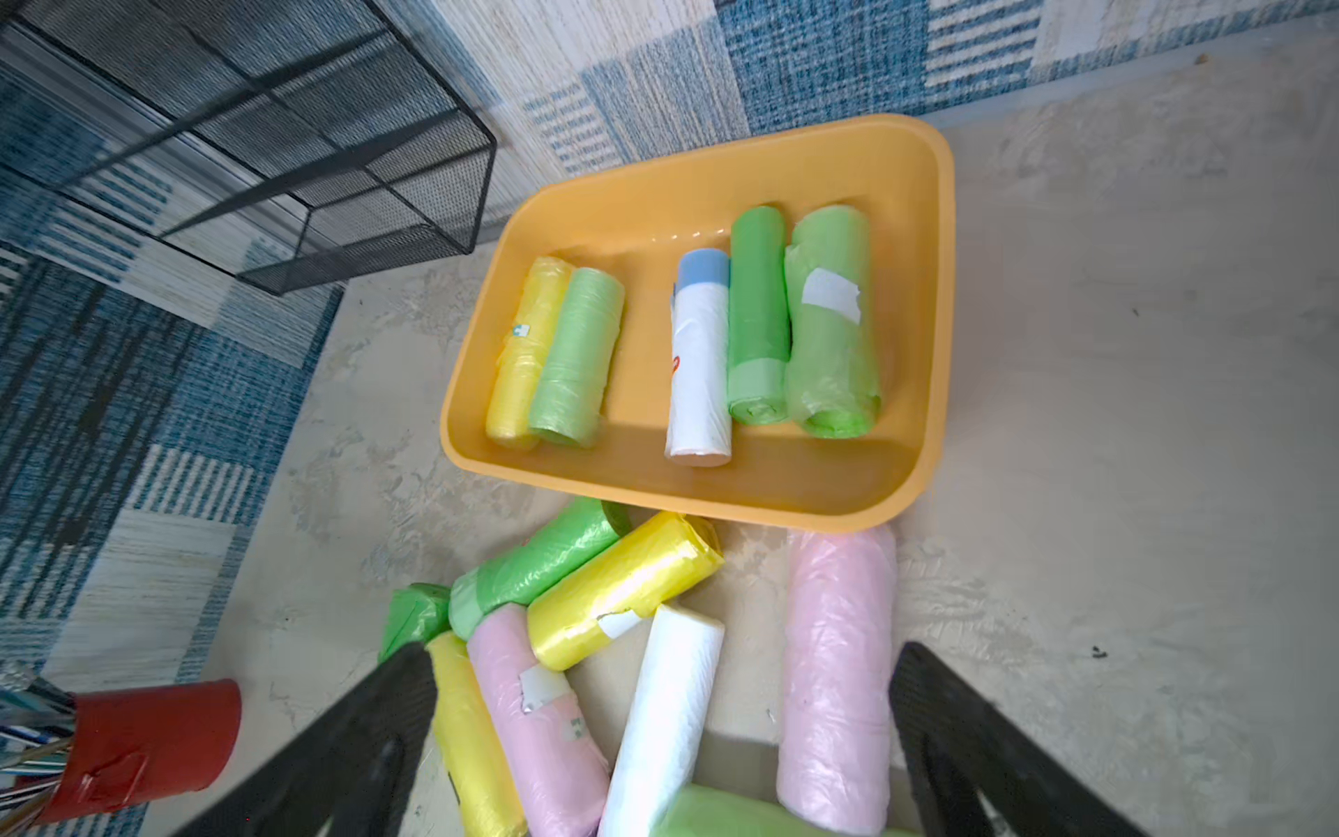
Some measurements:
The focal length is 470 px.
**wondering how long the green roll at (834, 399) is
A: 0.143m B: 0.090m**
A

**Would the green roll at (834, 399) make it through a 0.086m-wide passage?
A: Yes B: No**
A

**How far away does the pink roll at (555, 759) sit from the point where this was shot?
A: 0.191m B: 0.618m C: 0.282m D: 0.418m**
C

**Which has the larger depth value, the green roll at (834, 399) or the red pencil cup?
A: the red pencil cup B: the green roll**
A

